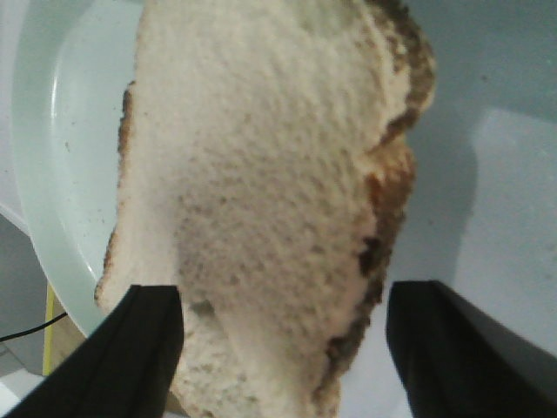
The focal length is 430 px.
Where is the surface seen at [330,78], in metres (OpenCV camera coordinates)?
(0.012, -0.026, 0.095)

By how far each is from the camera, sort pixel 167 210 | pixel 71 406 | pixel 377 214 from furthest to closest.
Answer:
pixel 167 210
pixel 377 214
pixel 71 406

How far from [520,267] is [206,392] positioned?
98 mm

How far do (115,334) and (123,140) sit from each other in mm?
80

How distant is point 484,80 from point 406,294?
64 mm

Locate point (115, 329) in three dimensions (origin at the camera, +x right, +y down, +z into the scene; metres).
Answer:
(-0.035, 0.028, 0.093)

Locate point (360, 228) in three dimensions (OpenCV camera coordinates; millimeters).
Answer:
(19, 7, 95)

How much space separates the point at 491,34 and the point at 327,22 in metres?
0.05

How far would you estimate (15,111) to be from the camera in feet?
0.73

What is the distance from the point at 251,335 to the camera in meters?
0.12

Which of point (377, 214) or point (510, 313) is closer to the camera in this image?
point (377, 214)

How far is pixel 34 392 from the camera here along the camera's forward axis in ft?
0.24

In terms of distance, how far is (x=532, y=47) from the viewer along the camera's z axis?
11.1 cm

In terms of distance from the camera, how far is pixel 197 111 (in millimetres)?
122

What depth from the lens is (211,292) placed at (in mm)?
127

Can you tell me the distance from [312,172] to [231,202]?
0.092ft

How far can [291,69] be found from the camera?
101mm

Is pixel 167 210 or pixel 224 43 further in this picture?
pixel 167 210

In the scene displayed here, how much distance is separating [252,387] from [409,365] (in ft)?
0.16

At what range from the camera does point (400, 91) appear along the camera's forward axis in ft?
0.28

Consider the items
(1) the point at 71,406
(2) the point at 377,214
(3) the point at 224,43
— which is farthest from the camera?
(3) the point at 224,43

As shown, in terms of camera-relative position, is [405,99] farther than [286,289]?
No

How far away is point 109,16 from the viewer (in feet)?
0.64
